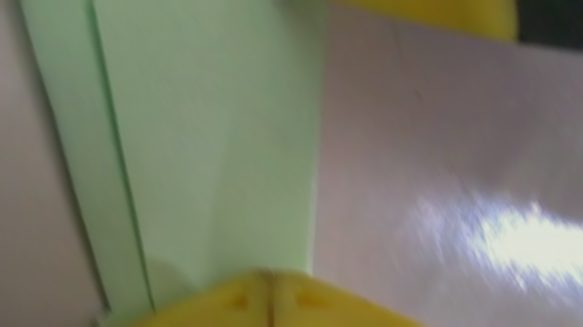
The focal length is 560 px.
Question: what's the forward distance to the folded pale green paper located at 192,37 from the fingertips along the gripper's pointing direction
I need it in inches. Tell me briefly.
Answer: 0.5 inches ahead.

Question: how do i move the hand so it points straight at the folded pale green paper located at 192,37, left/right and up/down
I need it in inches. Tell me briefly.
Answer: 0.5 inches left and 1.7 inches up, roughly.

